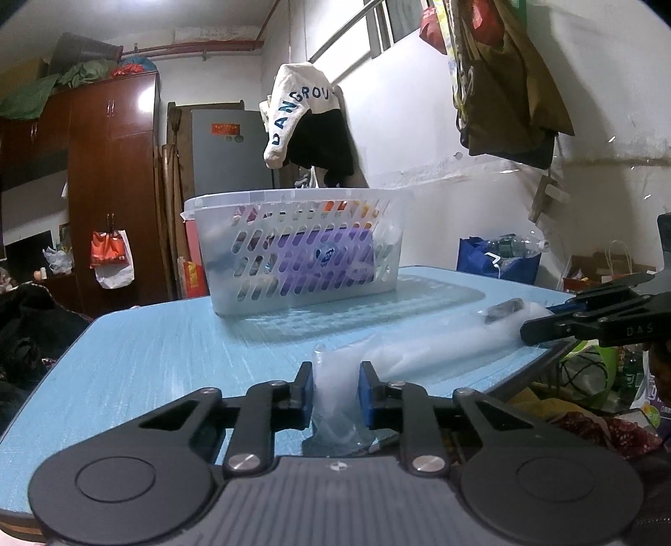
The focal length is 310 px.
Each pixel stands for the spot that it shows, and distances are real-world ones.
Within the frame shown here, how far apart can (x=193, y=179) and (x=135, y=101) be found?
3.075ft

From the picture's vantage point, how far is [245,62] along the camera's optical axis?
2.524 m

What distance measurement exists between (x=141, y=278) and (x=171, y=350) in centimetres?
234.5

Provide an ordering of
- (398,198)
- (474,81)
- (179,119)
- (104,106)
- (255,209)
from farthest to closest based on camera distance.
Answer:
(179,119)
(104,106)
(474,81)
(398,198)
(255,209)

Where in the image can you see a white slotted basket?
[293, 251]

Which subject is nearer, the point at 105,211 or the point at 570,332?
the point at 570,332

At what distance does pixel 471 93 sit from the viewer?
534mm

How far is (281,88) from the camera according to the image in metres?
1.247

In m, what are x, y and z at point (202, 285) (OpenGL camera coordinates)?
(-1.160, 0.121, -2.557)

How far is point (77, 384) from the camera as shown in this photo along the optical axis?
17.7 centimetres

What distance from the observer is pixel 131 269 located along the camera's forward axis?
2.018m

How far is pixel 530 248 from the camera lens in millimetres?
709

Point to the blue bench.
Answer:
(167,357)

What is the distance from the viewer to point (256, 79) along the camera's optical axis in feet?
8.606

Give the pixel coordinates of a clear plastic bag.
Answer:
(440,340)

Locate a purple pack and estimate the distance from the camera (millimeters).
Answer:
(327, 251), 355 millimeters

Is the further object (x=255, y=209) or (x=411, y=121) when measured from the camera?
(x=411, y=121)

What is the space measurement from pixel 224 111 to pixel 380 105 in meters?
1.915

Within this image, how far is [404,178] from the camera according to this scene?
4.024 ft

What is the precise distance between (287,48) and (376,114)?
1.508 m

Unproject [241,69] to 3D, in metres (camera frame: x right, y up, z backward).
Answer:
(-0.987, 2.421, -2.531)
